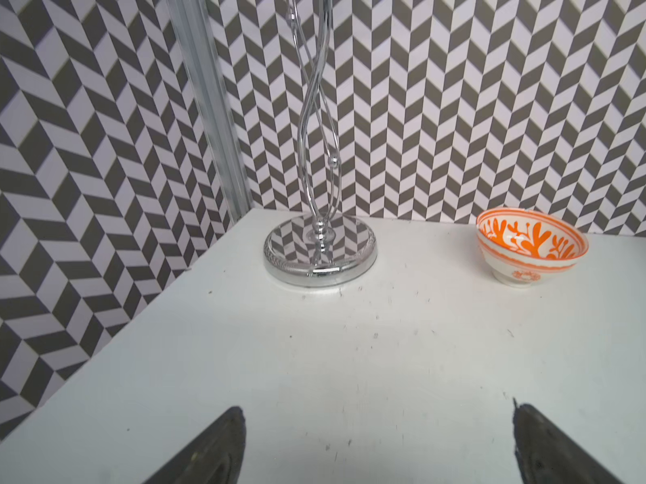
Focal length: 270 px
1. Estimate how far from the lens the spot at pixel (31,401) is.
The spot at pixel (31,401) sits about 27.8 centimetres away.
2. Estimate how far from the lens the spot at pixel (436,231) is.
The spot at pixel (436,231) sits about 41.0 centimetres away.
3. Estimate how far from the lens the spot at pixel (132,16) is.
The spot at pixel (132,16) sits about 34.8 centimetres away.
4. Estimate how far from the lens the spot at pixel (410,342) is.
The spot at pixel (410,342) sits about 25.3 centimetres away.
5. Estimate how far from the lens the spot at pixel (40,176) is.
The spot at pixel (40,176) sits about 27.7 centimetres away.
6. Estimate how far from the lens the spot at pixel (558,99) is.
The spot at pixel (558,99) sits about 34.7 centimetres away.
